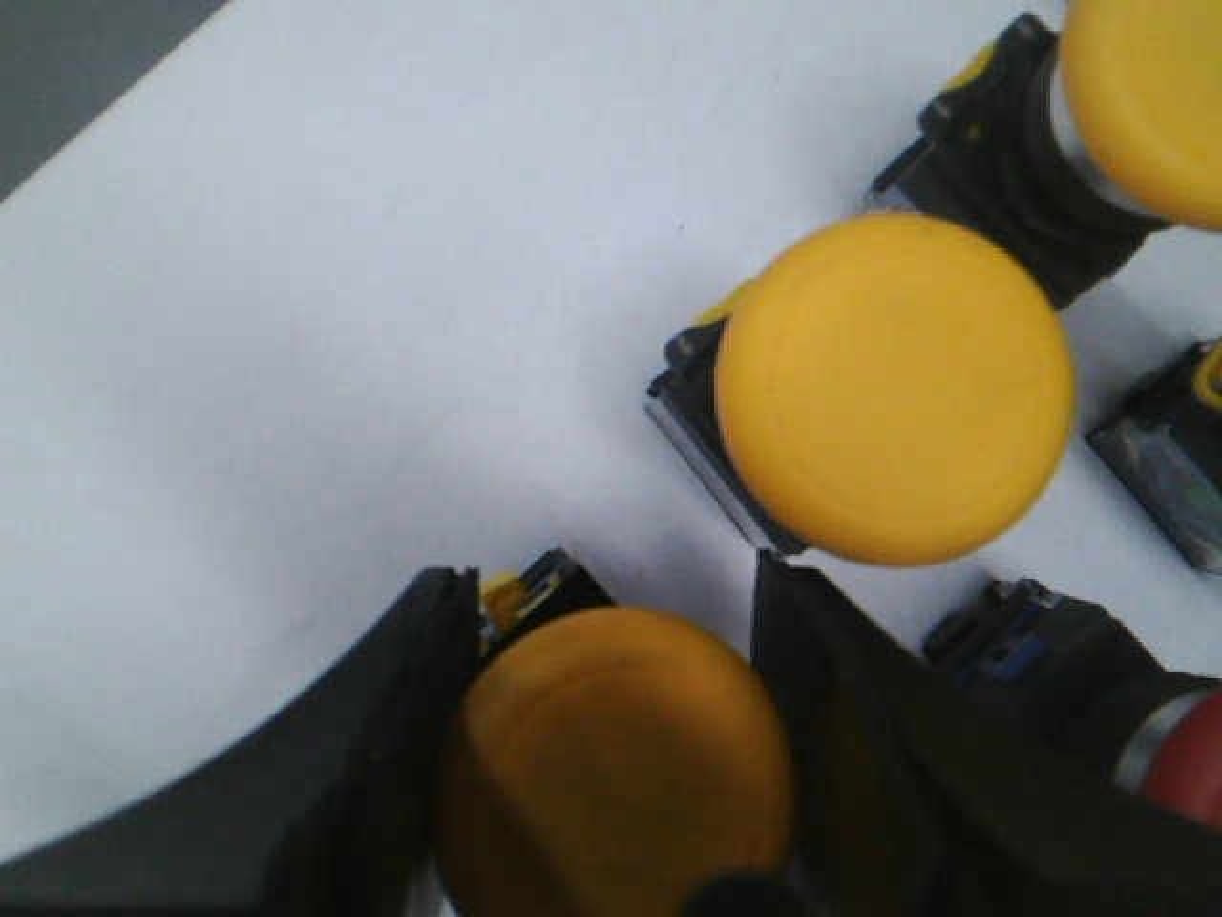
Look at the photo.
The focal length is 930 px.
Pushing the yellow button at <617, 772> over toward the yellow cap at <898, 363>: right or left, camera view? right
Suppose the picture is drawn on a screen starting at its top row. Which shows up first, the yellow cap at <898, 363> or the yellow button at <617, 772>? the yellow cap
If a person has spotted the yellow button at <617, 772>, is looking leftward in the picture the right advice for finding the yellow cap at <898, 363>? no
